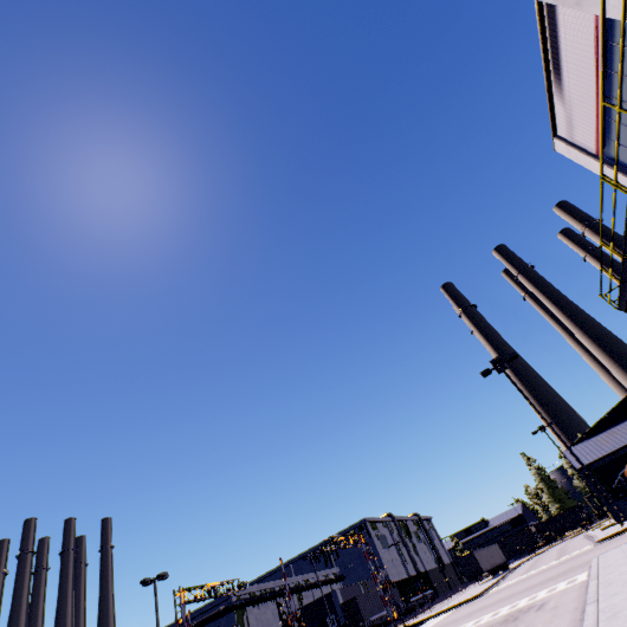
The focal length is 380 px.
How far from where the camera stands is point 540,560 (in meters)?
54.4

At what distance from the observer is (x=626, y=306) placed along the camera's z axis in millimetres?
17613

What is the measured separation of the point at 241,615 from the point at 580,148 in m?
65.5

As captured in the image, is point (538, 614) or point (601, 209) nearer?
point (601, 209)

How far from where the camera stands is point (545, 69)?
15.7 m

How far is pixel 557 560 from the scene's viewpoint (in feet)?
129

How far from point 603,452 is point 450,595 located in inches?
1348

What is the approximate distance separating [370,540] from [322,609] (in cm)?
1796

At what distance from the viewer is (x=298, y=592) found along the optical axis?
2572 inches

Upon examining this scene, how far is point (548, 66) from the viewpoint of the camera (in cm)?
1565

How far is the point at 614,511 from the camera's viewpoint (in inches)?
1785

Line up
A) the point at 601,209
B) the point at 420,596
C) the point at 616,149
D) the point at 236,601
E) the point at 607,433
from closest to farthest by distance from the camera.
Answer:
the point at 616,149 → the point at 601,209 → the point at 607,433 → the point at 236,601 → the point at 420,596

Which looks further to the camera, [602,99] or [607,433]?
[607,433]

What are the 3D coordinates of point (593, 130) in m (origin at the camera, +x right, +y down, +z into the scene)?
(11.81, -7.91, 16.41)

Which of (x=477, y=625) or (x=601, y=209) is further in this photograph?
(x=477, y=625)

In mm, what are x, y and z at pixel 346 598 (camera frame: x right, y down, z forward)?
(4585, 44246, 63180)

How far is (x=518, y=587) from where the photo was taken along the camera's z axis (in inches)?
1187

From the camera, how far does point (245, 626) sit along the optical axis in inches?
2165

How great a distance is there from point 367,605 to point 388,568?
29.5 m

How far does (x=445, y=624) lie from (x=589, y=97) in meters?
32.7

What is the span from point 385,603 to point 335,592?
23.4m

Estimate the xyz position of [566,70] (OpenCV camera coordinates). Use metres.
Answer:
(9.96, -9.79, 15.11)

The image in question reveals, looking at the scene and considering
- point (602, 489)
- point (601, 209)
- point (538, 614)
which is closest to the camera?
point (601, 209)
